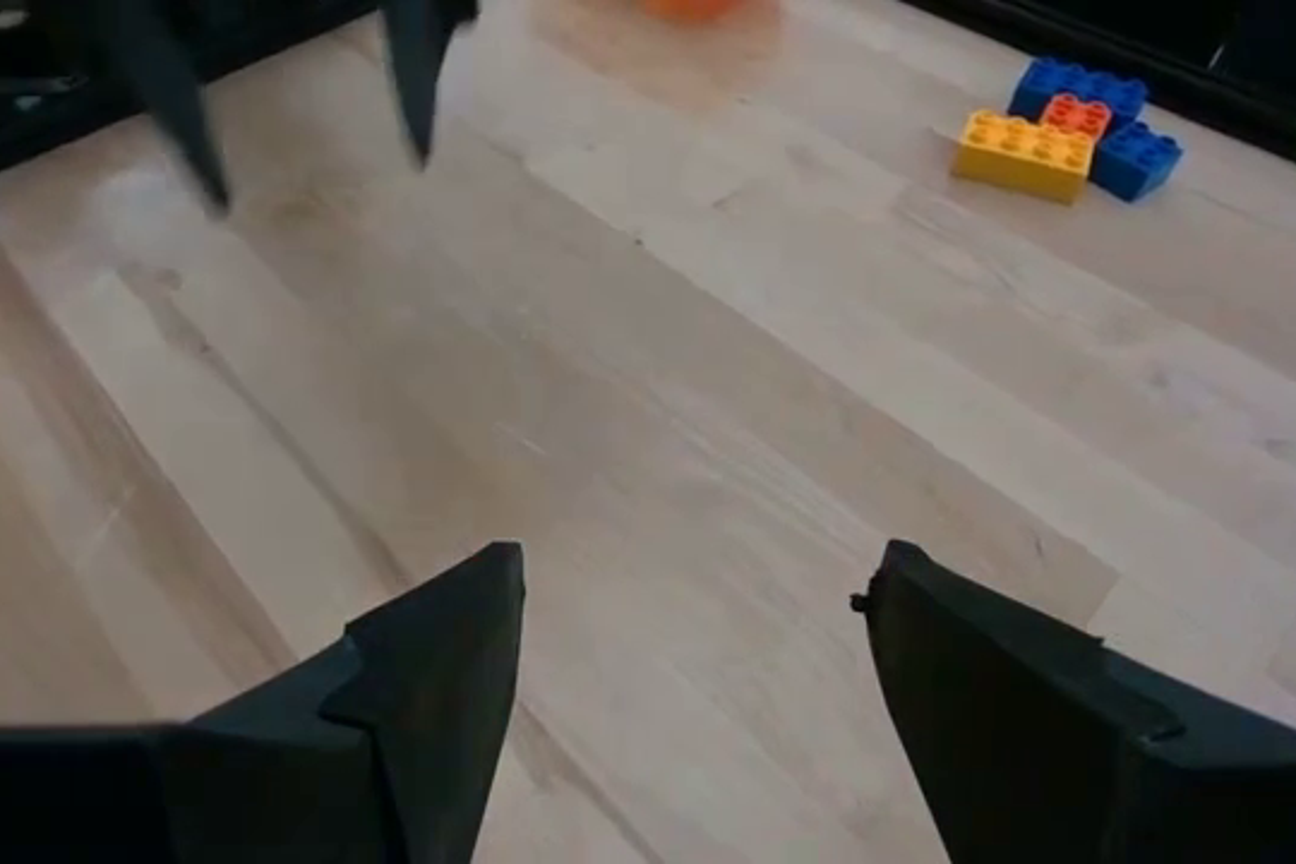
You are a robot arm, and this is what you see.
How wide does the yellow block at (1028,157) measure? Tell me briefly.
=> 0.034 m or so.
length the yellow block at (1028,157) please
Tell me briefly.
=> 0.063 m, roughly.
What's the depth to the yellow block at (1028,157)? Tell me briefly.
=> Approximately 0.397 m.
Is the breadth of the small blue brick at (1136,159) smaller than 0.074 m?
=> yes
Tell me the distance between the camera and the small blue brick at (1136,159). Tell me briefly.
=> Maybe 0.394 m.
